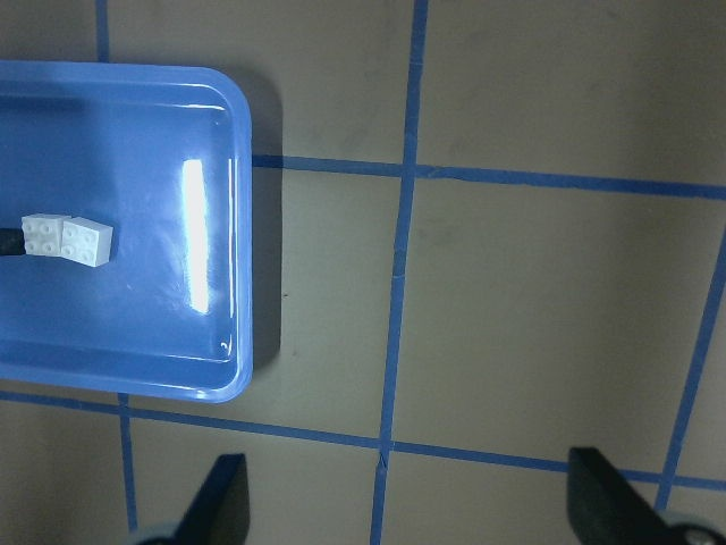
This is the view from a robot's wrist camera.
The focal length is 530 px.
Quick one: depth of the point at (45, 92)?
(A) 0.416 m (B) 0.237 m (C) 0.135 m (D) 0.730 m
(A) 0.416 m
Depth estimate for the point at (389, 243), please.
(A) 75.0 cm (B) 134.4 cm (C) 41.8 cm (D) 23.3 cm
(C) 41.8 cm
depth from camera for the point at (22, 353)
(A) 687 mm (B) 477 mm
(B) 477 mm
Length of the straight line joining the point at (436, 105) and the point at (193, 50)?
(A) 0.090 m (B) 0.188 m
(B) 0.188 m
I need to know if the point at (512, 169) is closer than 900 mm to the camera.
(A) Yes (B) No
(A) Yes
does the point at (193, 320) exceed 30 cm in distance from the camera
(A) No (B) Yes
(B) Yes
